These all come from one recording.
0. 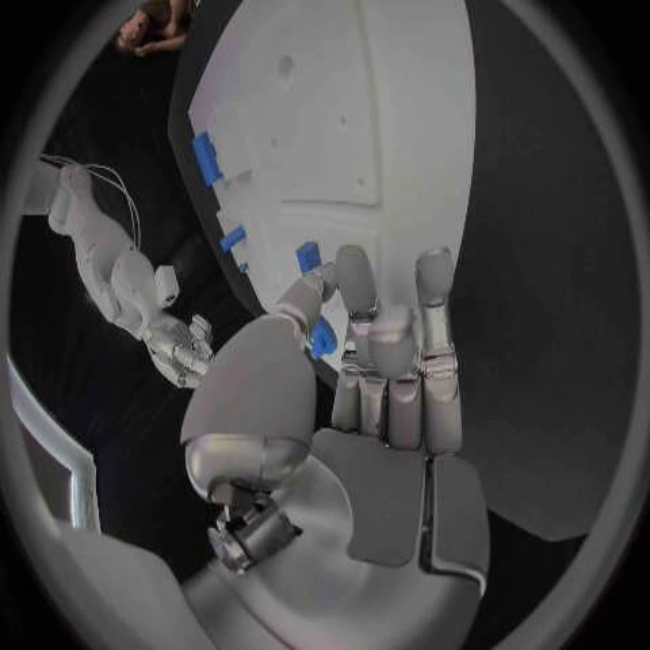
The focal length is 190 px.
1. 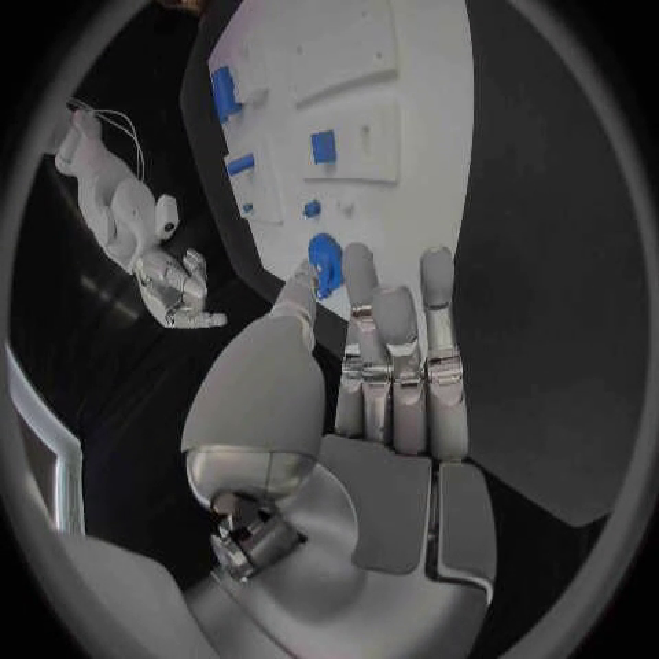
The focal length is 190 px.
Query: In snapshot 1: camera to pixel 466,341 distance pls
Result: 0.165 m.
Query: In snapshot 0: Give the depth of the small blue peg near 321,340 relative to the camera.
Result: 0.248 m.
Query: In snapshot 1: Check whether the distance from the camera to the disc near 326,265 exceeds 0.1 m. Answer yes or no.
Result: Yes.
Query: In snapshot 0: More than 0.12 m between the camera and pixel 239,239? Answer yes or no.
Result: Yes.
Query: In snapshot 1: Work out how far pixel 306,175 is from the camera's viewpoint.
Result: 0.179 m.
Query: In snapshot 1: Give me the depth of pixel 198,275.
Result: 0.215 m.
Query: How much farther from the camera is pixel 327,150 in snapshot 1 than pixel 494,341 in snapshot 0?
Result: 0.033 m.
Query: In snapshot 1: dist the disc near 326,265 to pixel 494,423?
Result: 0.275 m.
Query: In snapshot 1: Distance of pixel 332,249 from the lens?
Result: 0.209 m.
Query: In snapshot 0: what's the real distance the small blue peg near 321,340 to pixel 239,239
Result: 0.161 m.
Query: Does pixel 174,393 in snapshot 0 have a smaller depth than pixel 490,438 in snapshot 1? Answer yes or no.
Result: No.
